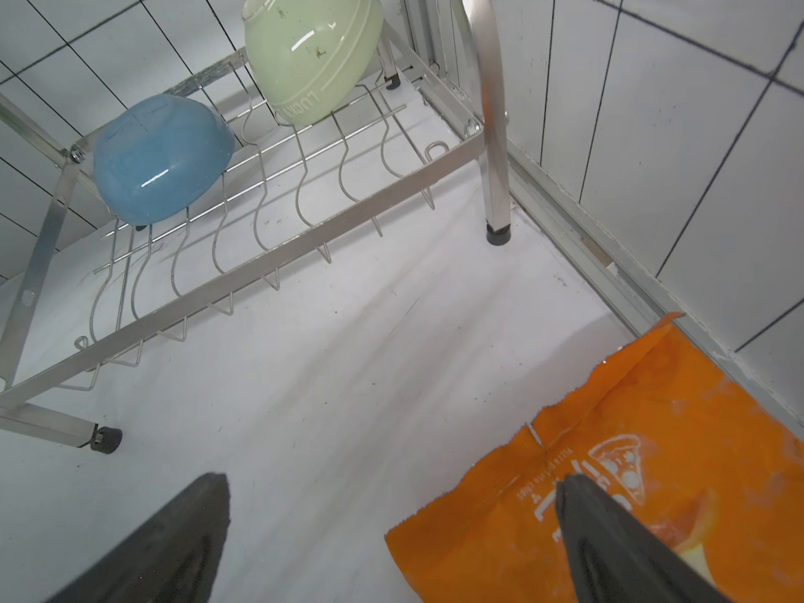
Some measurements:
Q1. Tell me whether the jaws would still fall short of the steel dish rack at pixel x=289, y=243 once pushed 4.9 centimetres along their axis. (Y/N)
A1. Y.

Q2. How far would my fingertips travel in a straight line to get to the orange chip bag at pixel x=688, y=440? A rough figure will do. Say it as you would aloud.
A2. Twelve centimetres.

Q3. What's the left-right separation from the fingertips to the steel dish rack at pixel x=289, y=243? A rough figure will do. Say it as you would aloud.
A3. Left: six centimetres.

